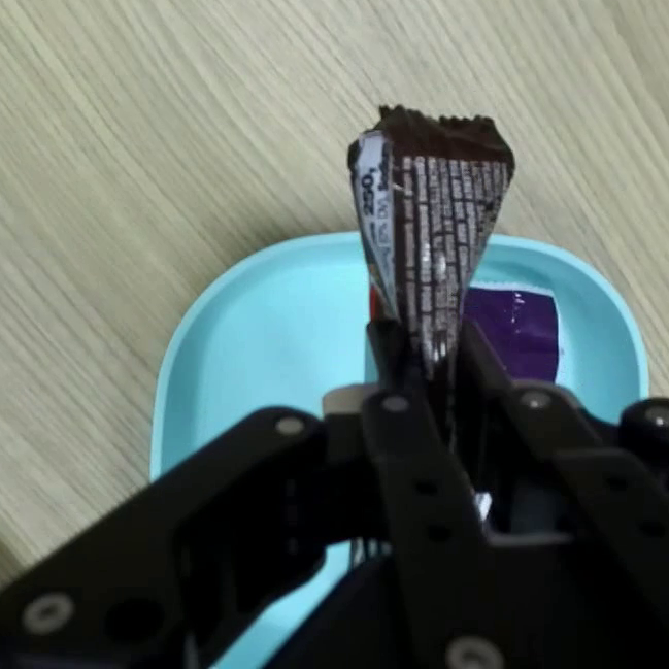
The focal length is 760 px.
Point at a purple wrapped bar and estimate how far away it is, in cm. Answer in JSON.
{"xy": [519, 330], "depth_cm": 29.1}
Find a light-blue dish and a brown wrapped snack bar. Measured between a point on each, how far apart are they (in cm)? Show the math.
Light-blue dish: pixel (260, 340), depth ≈ 29.0 cm
Brown wrapped snack bar: pixel (434, 194), depth ≈ 15.1 cm
Gap across the image ≈ 5.4 cm
Depth gap = 29.0 - 15.1 = 13.9 cm
Distance = sqrt(gap across the image^2 + depth gap^2) = sqrt(5.4^2 + 13.9^2) = 14.9 cm
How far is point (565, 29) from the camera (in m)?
0.284
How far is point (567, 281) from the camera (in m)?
0.287
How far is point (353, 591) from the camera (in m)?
0.091
